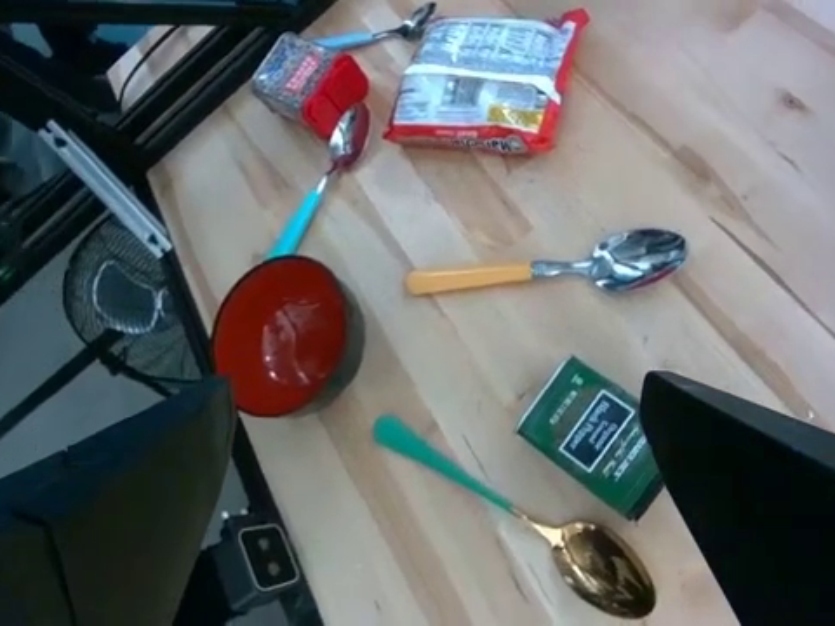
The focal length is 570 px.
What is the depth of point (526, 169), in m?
0.42
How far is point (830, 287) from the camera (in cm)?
31.7
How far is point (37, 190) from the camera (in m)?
0.66
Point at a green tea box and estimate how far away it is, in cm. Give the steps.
Pixel: (597, 432)
Edges: (572, 476), (634, 396)
Apparent size = sqrt((634 - 572)^2 + (476 - 396)^2) = 101 px
Real size ≈ 5.7 cm
Distance = focal length * real size / apparent size = 570 * 5.7 / 101 = 32.2 cm
